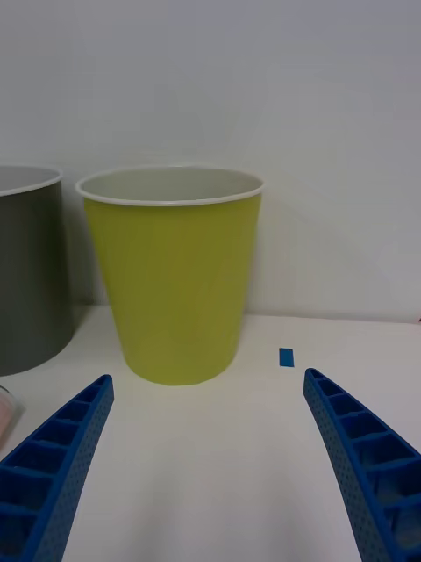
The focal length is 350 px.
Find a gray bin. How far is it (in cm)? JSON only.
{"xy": [35, 311], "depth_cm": 41.2}
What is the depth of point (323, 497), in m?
0.300
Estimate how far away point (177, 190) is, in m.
0.454
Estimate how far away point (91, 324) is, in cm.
52.6
